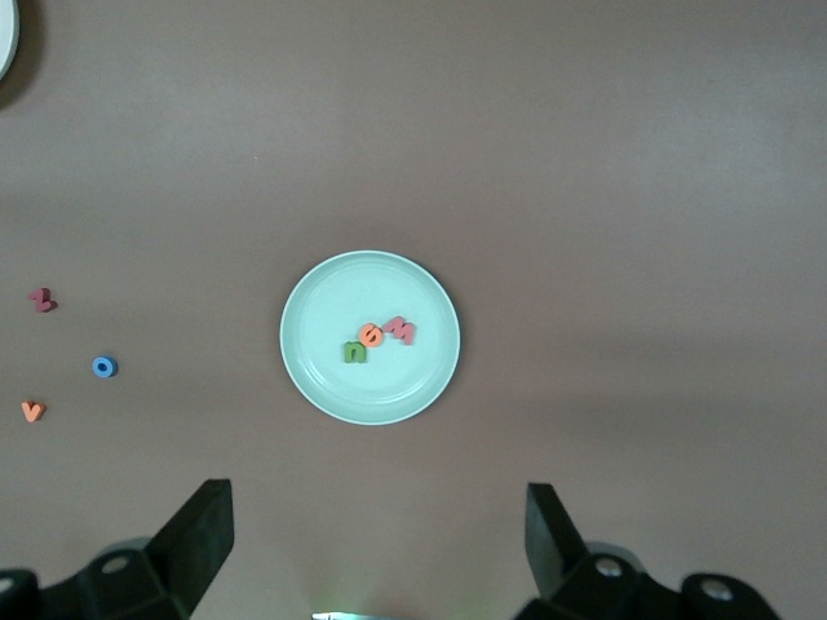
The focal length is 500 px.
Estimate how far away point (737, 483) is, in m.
0.594
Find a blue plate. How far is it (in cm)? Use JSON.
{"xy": [354, 289], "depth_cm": 55.8}
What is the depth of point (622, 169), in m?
0.528
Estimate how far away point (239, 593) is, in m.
0.658
